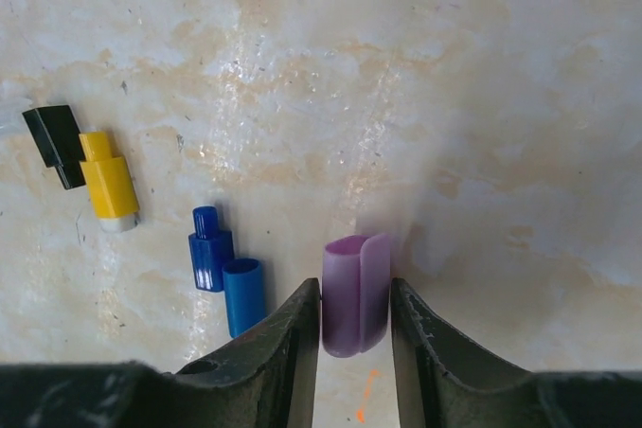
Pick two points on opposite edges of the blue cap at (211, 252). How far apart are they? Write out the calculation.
Real span ~ 3.5 cm
Endpoints: (206, 207), (217, 292)
Apparent span = sqrt((217 - 206)**2 + (292 - 207)**2) = 86 px
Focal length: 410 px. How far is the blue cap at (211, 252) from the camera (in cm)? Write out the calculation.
Distance = focal length * real span / apparent span = 410 * 3.5 / 86 = 16.7 cm
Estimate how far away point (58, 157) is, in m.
0.166
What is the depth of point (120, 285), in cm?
19.7
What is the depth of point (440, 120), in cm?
12.7
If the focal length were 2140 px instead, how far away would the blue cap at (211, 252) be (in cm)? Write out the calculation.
Distance = focal length * real span / apparent span = 2140 * 3.5 / 86 = 87.1 cm
